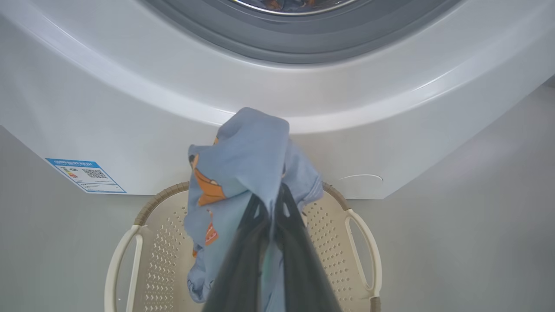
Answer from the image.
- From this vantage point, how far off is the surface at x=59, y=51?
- The distance from the camera to the surface at x=59, y=51 is 15.3 centimeters.
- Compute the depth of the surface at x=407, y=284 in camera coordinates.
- The surface at x=407, y=284 has a depth from the camera of 37.1 centimeters.
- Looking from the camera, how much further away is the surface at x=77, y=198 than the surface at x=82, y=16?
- The camera's distance to the surface at x=77, y=198 is greater than its distance to the surface at x=82, y=16 by 21.7 centimeters.
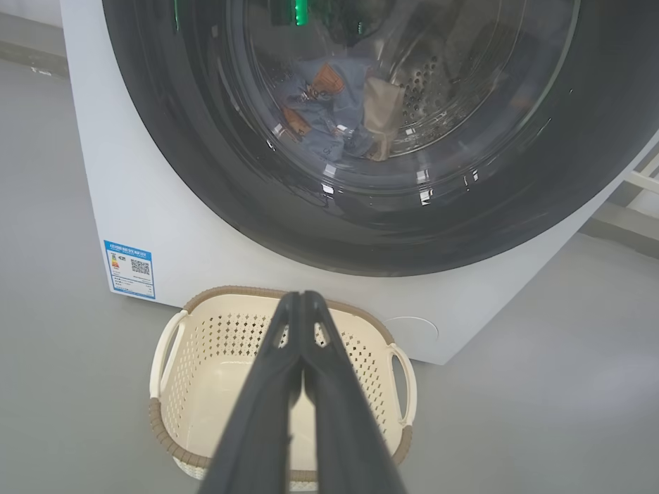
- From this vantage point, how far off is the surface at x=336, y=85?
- The distance from the camera to the surface at x=336, y=85 is 37.6 centimeters.
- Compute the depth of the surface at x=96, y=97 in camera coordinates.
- The surface at x=96, y=97 has a depth from the camera of 31.9 centimeters.
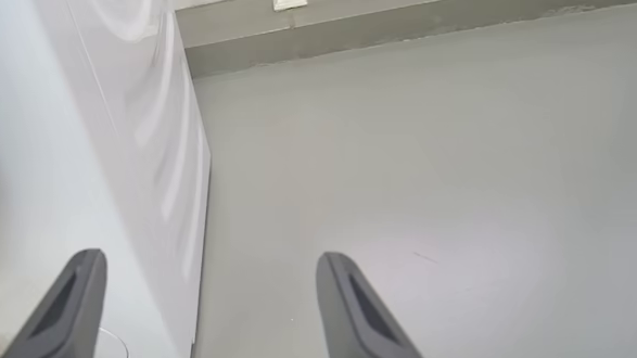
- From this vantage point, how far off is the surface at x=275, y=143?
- The distance from the camera to the surface at x=275, y=143 is 85.6 centimeters.
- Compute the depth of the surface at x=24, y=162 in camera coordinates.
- The surface at x=24, y=162 has a depth from the camera of 34.4 centimeters.
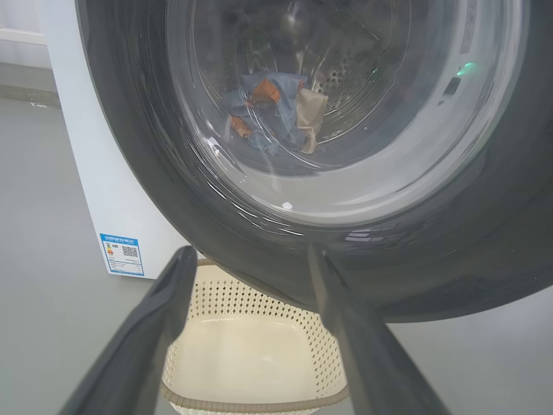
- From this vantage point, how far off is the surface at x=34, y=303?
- The distance from the camera to the surface at x=34, y=303 is 46.8 centimeters.
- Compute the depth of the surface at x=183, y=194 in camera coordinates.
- The surface at x=183, y=194 has a depth from the camera of 36.0 centimeters.
